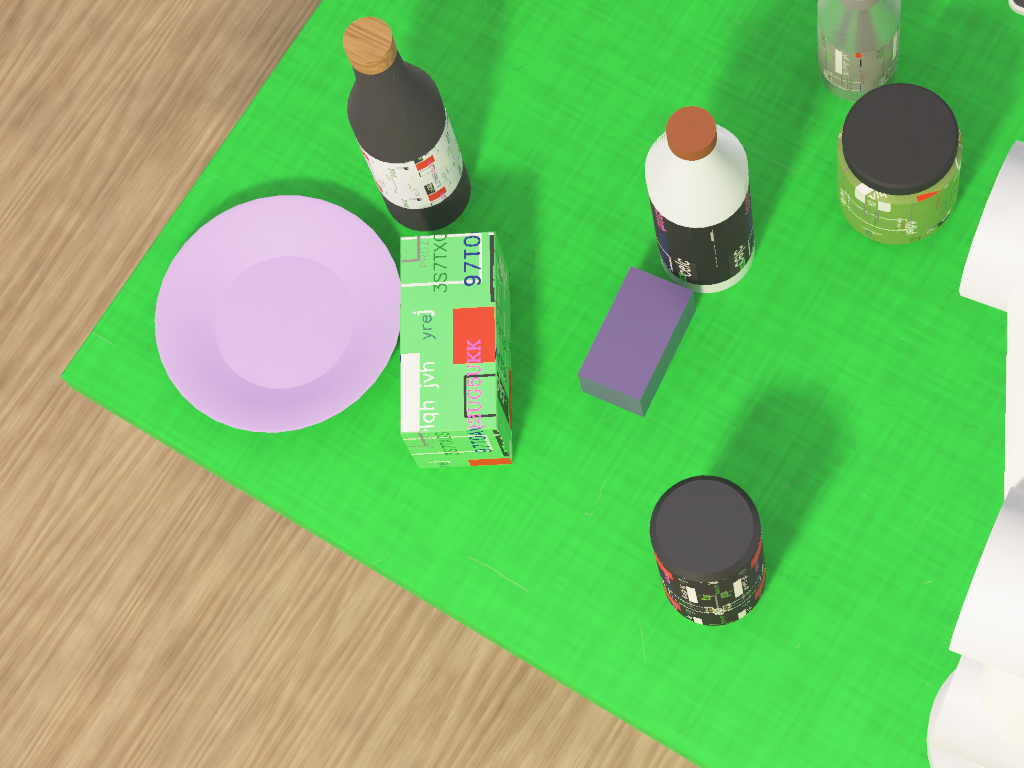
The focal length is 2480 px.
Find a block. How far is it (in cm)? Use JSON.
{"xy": [637, 341], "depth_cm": 160.5}
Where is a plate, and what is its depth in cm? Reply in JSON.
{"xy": [278, 313], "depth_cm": 167.7}
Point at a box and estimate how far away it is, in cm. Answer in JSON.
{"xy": [455, 350], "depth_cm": 157.3}
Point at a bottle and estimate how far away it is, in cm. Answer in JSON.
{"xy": [700, 202], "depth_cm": 151.4}
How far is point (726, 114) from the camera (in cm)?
168.8
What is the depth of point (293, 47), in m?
1.75
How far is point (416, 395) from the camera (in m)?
1.57
